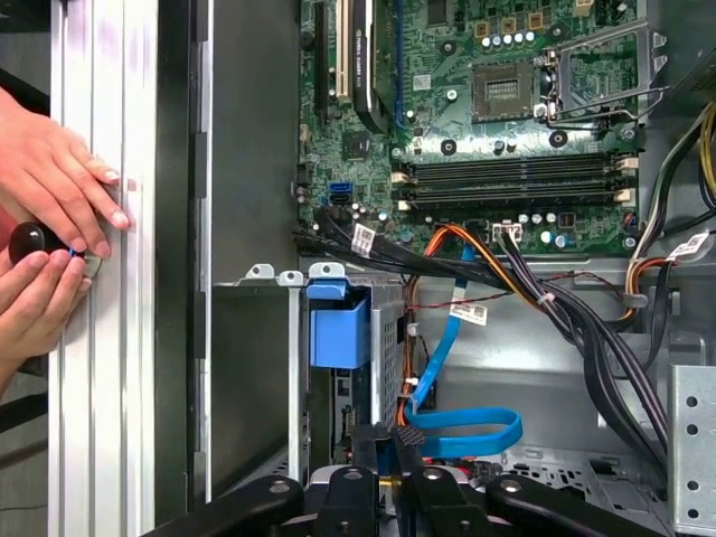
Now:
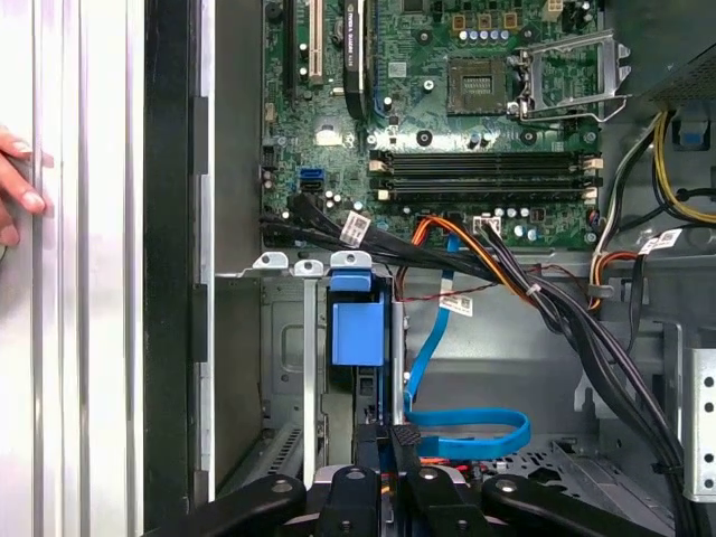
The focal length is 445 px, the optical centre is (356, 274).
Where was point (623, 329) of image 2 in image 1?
[647, 342]
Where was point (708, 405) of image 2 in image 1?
[691, 427]
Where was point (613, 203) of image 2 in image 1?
[655, 204]
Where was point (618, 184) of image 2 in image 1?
[661, 183]
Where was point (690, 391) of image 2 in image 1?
[672, 410]
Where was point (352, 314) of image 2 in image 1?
[329, 320]
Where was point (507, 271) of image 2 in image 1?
[518, 279]
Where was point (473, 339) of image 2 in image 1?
[504, 349]
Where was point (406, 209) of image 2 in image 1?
[428, 218]
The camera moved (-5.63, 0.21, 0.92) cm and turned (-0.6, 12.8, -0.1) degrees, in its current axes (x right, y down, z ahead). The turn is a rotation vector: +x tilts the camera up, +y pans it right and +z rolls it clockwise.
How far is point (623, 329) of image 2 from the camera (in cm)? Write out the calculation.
Same point in image 1: (647, 342)
Lens distortion: small
Corrected for the turn = (647, 342) rotated by (0.6, -12.8, 0.1) degrees = (521, 331)
Disparity in x = 521 − 623 = -102 px
Pixels from centre = 521 − 356 = 165 px
Depth = (focal length × move right − pixels from centre × move ahead) ÷ disparity = (445 × (-5.63) − 165 × 0.92) ÷ (-102) = (-2505.35 − 151.8) ÷ (-102) = -2657.15 ÷ (-102) = 26.1 cm
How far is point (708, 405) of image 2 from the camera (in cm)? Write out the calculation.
Same point in image 1: (691, 427)
Lens distortion: small
Corrected for the turn = (691, 427) rotated by (0.6, -12.8, 0.1) degrees = (555, 404)
Disparity in x = 555 − 708 = -153 px
Pixels from centre = 555 − 356 = 199 px
Depth = (focal length × move right − pixels from centre × move ahead) ÷ disparity = (445 × (-5.63) − 199 × 0.92) ÷ (-153) = (-2505.35 − 183.08) ÷ (-153) = -2688.43 ÷ (-153) = 17.6 cm
